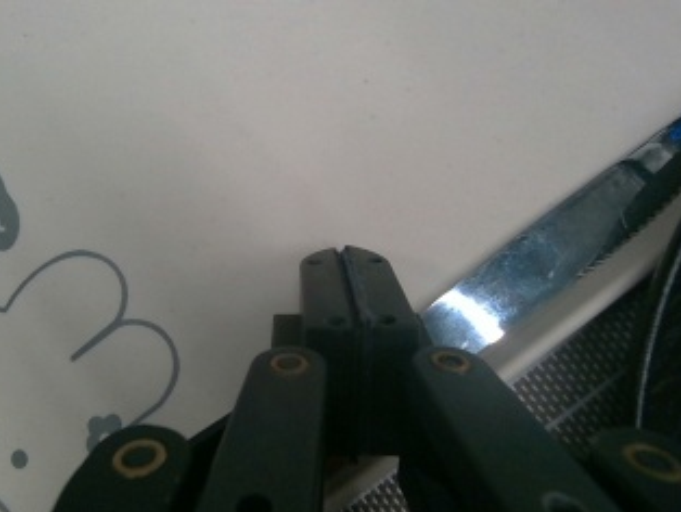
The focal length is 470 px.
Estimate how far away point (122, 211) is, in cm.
12.4
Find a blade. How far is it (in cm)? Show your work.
Pixel: (556, 250)
Edges: (566, 198), (608, 253)
Size in pixels = sqrt((608 - 566)^2 + (253 - 198)^2) = 69 px
Real size ≈ 1.6 cm
Distance = focal length * real size / size in pixels = 470 * 1.6 / 69 = 10.9 cm
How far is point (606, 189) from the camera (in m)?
0.109
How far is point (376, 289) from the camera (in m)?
0.084
